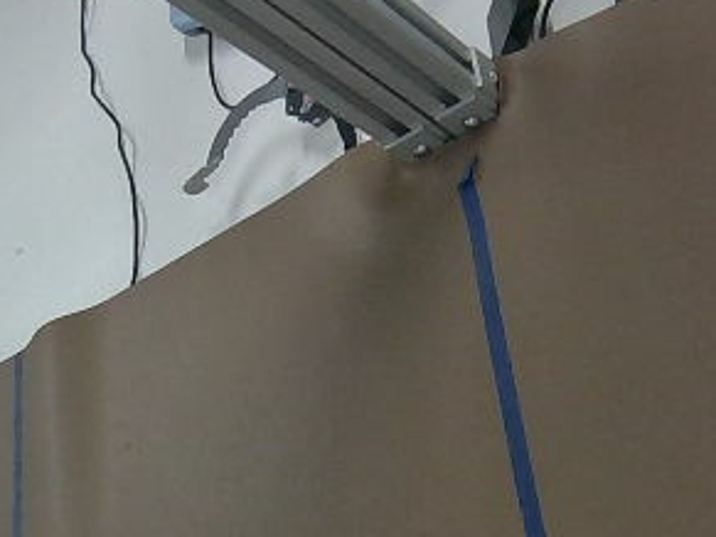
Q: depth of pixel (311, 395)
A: 0.631 metres
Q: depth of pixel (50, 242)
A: 1.056 metres
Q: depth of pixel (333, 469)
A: 0.603 metres
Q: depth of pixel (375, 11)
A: 0.533 metres
